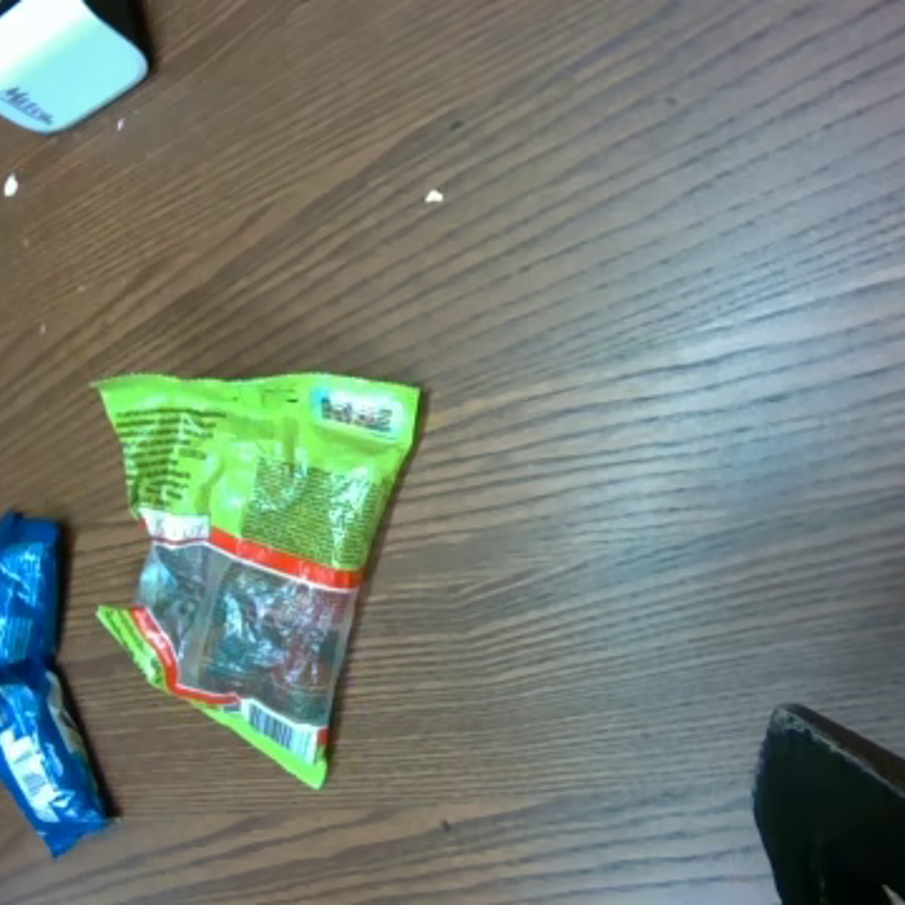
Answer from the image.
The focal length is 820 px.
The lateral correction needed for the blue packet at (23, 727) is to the left.
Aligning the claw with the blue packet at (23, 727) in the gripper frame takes 18.4 cm left and 24.9 cm down.
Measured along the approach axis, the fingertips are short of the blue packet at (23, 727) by 26.4 cm.
